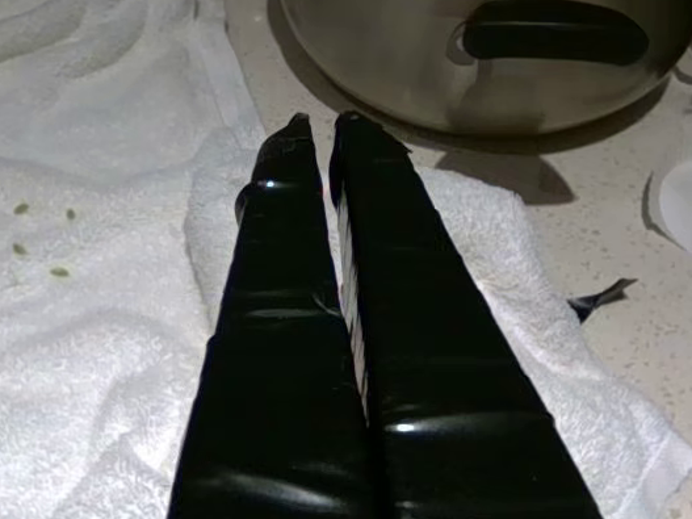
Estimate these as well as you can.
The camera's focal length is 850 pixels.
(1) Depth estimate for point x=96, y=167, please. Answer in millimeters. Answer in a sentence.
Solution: The z-distance from the camera to point x=96, y=167 is 412 mm.
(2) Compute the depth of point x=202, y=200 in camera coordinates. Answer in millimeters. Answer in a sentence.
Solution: Seen from the camera, point x=202, y=200 lies at a depth of 370 mm.
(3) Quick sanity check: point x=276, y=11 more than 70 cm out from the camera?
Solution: no
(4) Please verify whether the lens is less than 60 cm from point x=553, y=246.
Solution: yes
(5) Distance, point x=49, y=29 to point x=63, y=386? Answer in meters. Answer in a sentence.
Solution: Taking depth into account, point x=49, y=29 and point x=63, y=386 are 0.232 m apart.
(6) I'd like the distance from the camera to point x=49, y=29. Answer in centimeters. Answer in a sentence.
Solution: The depth of point x=49, y=29 is 46.9 cm.
